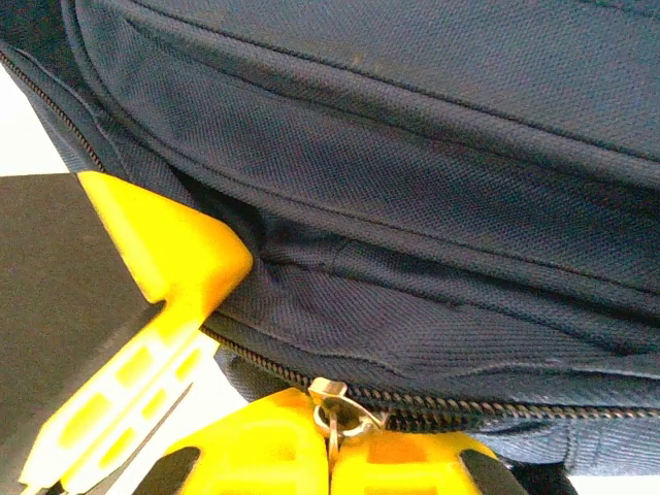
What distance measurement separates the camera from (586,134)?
0.230ft

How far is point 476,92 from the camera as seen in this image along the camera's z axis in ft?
0.24

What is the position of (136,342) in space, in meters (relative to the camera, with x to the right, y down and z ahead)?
(-0.031, 0.015, 0.065)

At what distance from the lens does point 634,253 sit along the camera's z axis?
75mm

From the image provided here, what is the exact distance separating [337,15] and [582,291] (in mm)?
73

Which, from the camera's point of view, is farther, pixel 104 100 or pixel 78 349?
pixel 104 100

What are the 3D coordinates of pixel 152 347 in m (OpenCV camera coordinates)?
(-0.030, 0.016, 0.069)

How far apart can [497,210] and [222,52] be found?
0.216ft

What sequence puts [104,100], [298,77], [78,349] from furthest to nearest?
1. [104,100]
2. [298,77]
3. [78,349]

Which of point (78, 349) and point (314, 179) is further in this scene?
point (314, 179)

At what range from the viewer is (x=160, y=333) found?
7.0 centimetres

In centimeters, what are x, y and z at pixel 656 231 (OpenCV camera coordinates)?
(6.0, -0.4, 7.4)

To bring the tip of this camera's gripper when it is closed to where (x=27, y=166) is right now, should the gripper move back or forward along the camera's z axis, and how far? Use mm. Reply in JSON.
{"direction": "forward", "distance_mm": 108}

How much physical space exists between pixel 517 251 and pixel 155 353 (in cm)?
7.2

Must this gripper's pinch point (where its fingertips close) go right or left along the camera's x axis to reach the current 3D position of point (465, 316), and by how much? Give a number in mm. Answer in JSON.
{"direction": "right", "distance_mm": 27}

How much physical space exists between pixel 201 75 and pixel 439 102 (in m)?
0.05

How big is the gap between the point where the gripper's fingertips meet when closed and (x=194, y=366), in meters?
0.03

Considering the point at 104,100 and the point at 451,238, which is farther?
the point at 104,100

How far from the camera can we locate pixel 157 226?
7.9 centimetres

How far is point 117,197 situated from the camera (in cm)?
7.8

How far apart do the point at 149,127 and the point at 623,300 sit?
0.11m

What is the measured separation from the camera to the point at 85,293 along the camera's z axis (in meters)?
0.07

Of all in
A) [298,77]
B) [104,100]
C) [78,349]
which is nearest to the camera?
[78,349]

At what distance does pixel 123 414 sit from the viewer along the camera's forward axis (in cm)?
7.2

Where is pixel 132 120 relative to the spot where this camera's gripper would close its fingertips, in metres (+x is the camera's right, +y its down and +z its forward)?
(-0.051, -0.069, 0.009)

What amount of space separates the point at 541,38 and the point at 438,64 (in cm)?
1.9

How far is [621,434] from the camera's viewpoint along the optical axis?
81 mm
